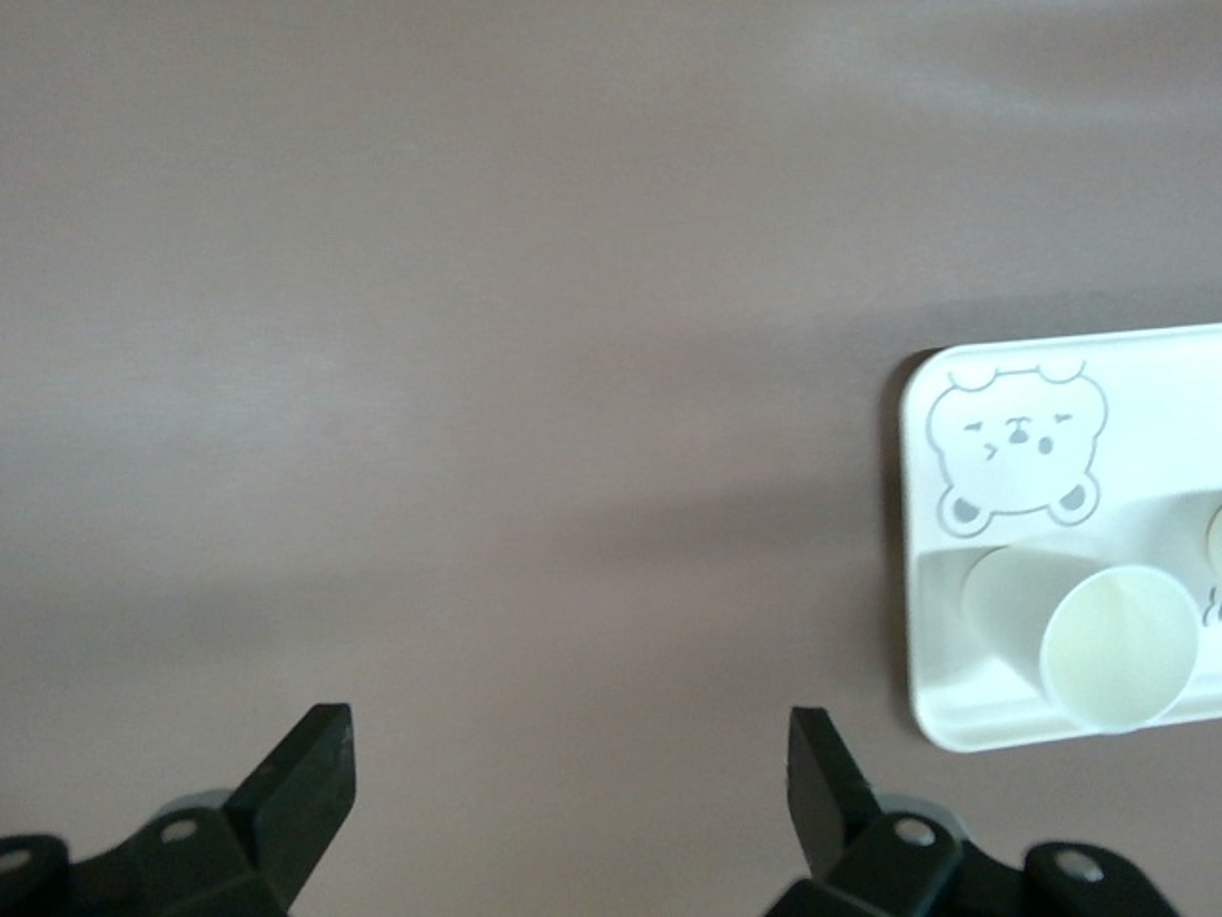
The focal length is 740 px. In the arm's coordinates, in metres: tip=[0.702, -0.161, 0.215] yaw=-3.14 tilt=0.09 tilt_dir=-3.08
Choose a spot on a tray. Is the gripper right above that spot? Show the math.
Tray: pixel (1146, 400)
Spot straight below the gripper: (557, 554)
Error right in the picture ≈ 0.319 m
Error up in the picture ≈ 0.073 m
Picture right, in the arm's axes = (cos(yaw), sin(yaw)) = (cos(-3.14), sin(-3.14)) = (-1.000, -0.002)
Picture up, in the arm's axes = (-sin(yaw), cos(yaw)) = (0.002, -1.000)
Move = error right × picture right + error up × picture up = 0.319 × (-1.000, -0.002) + 0.073 × (0.002, -1.000) = (-0.319, -0.074) m
New position = tip + move = (0.702, -0.161) + (-0.319, -0.074) = (0.383, -0.235) m
Distance to move = √((-0.319)² + (-0.074)²) = 0.327 m
Lined up (within 0.02 m)? 0.327 ≥ 0.02, so no
